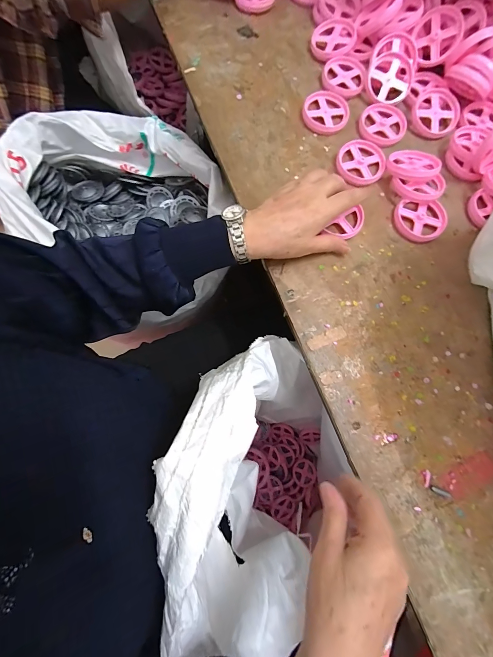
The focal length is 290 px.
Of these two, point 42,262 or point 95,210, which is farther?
point 95,210

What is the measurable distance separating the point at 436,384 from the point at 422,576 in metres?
0.189

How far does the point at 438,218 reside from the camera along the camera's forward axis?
1.223 ft

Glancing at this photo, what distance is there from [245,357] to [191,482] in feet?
0.462

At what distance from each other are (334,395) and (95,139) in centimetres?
60.1

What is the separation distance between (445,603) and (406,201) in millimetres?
444

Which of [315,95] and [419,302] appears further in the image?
[315,95]

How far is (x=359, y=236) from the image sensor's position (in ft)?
1.208

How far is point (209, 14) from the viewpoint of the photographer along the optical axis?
0.446 m

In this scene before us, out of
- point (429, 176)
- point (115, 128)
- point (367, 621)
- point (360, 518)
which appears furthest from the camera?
point (115, 128)

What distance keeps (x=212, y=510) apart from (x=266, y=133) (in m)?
0.461

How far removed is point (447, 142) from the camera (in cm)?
41.1

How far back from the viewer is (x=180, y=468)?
0.821ft

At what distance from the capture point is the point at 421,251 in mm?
369

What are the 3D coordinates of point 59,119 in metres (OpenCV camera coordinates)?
(-0.319, -0.358, 0.491)

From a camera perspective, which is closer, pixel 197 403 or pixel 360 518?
pixel 360 518

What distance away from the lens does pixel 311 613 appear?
211 mm

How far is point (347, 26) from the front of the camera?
437 millimetres

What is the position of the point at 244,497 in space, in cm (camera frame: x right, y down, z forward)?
(-0.3, 23.9, 40.6)

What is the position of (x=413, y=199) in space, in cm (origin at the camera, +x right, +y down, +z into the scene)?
(22.0, -16.9, 37.7)

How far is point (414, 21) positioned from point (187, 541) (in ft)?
2.279

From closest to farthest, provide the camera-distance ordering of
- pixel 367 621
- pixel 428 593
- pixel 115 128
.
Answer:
pixel 367 621
pixel 428 593
pixel 115 128

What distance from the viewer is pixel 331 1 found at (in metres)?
0.447
